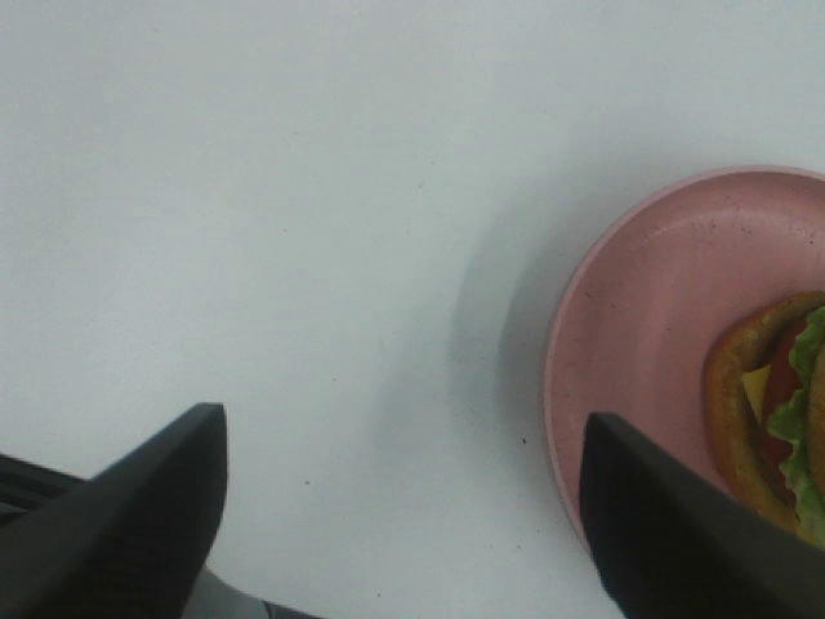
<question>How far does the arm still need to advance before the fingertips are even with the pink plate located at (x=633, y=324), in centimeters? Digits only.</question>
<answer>15.5</answer>
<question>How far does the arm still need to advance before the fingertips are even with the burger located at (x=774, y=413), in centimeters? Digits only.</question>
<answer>9.5</answer>
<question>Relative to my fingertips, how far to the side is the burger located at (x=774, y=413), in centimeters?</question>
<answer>12.1 to the right</answer>
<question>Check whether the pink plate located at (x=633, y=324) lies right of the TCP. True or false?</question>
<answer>true</answer>
